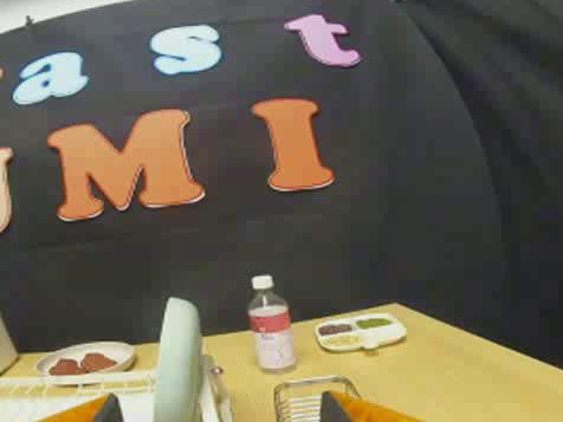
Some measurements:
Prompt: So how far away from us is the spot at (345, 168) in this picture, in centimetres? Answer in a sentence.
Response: The spot at (345, 168) sits 85.2 cm from the camera.

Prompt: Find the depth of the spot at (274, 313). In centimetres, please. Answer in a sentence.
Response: Along the camera's viewing axis, the spot at (274, 313) is 51.7 cm out.

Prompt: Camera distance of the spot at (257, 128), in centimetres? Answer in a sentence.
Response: The estimated depth of the spot at (257, 128) from the camera is 81.7 cm.

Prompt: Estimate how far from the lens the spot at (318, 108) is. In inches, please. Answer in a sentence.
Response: The spot at (318, 108) is at a depth of 33.5 in.

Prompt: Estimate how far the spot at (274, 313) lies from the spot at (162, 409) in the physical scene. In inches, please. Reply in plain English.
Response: Straight-line distance, the spot at (162, 409) to the spot at (274, 313): 11.4 in.

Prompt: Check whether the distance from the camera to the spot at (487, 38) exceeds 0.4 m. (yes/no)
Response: yes

